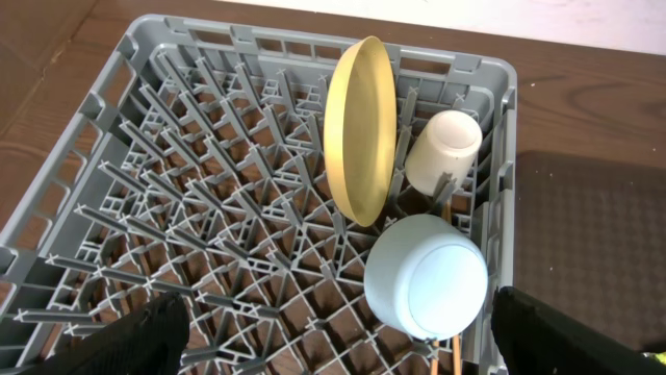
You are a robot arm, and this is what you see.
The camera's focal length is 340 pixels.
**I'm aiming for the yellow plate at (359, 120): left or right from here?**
Right

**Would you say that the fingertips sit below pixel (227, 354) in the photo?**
No

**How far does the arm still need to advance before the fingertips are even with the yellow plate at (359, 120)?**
Approx. 297 mm

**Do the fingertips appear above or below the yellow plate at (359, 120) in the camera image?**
Below

